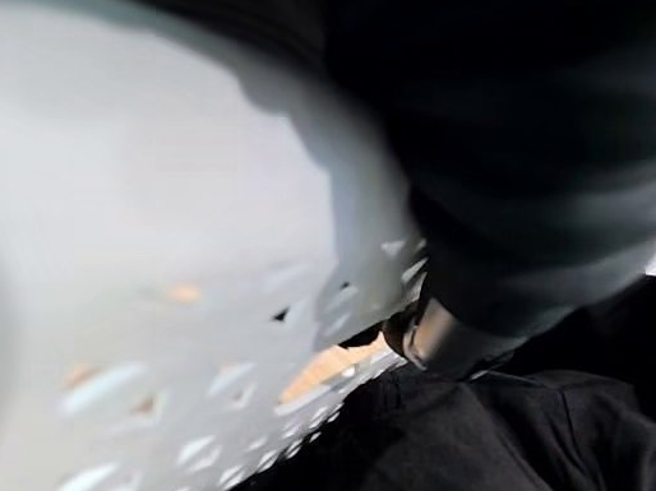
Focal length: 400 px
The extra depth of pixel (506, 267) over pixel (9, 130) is 22 mm.
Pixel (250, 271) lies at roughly 61 mm from the camera.
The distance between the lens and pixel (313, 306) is 80 mm.
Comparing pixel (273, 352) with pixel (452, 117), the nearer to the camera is pixel (452, 117).
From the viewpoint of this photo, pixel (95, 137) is 47 mm away.
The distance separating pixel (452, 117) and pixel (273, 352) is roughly 57 mm.
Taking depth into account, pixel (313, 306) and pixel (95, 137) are 47 mm apart.
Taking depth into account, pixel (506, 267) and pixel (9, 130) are 73 mm apart.
